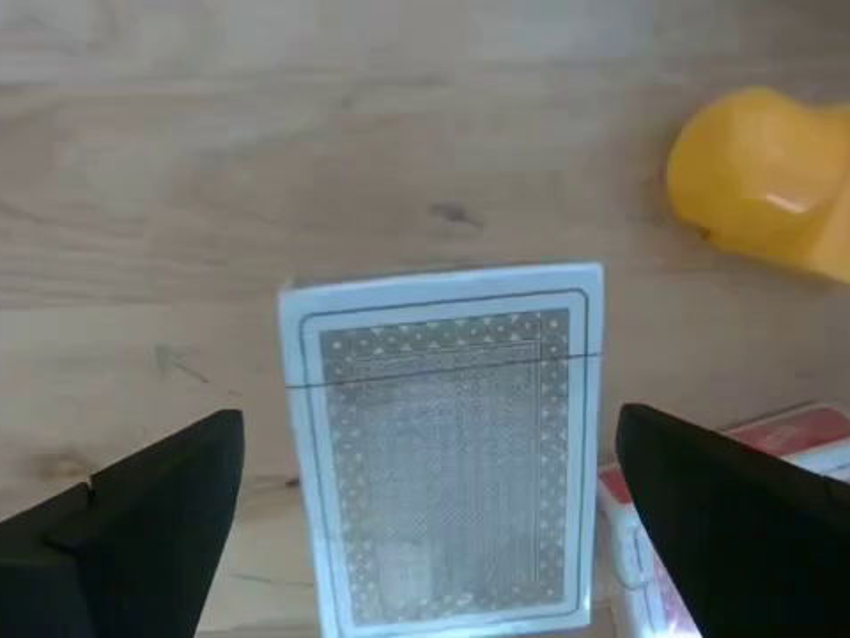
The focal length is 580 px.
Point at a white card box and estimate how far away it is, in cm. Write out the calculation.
Pixel: (445, 442)
Opposite edges: (300, 466), (595, 444)
Size in the image = √((595 - 300)² + (466 - 444)²) = 296 px
Physical size ≈ 6.7 cm
Depth = focal length × physical size / size in the image = 580 × 6.7 / 296 = 13.1 cm
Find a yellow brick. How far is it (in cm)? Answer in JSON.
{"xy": [795, 178], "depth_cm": 10.5}
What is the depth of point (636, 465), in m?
0.10
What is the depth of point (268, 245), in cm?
13.2
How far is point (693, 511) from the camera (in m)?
0.08
